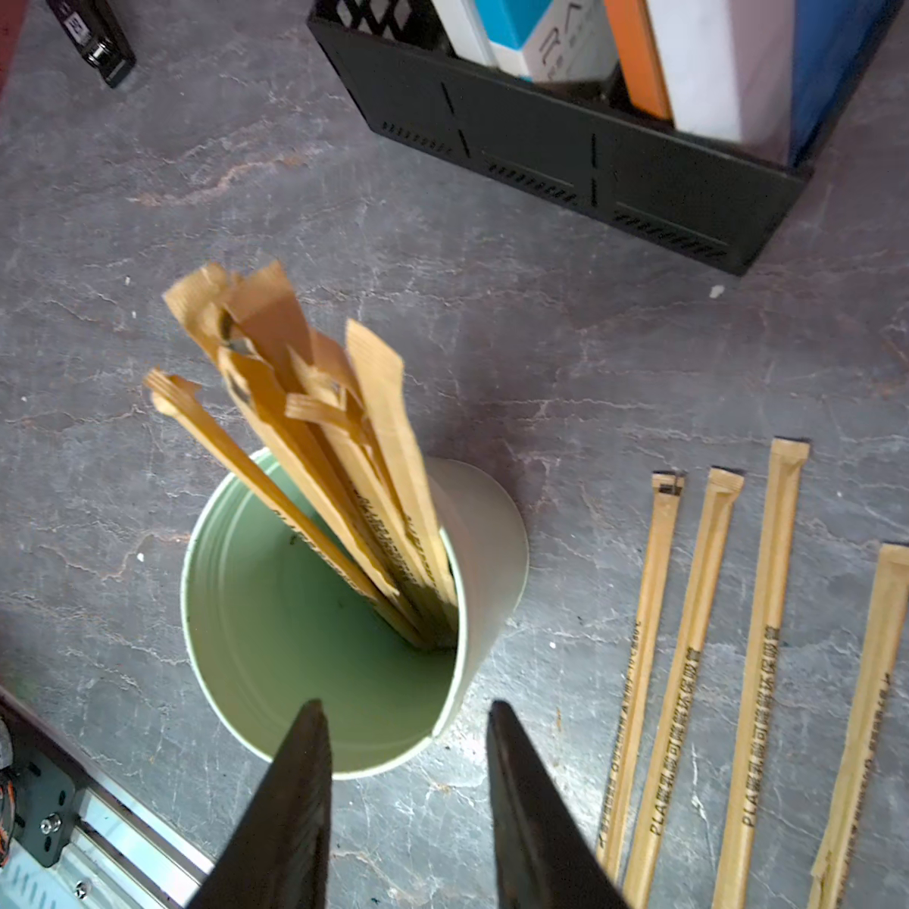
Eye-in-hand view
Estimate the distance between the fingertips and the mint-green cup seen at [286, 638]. Around 141 millimeters
